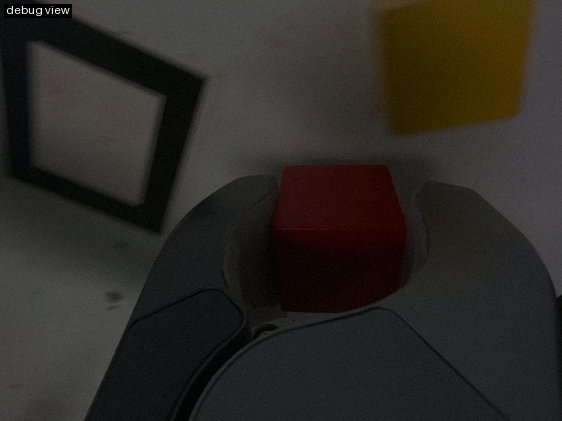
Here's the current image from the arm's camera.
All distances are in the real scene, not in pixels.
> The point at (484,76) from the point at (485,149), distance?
roughly 6.4 centimetres
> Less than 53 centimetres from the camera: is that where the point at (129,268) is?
yep
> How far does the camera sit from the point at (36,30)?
roughly 15.2 centimetres
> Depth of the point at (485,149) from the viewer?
roughly 15.8 centimetres
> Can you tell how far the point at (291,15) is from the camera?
roughly 13.6 centimetres
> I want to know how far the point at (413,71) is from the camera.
roughly 10.7 centimetres
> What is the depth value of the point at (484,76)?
roughly 10.5 centimetres
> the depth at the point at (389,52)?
roughly 10.5 centimetres
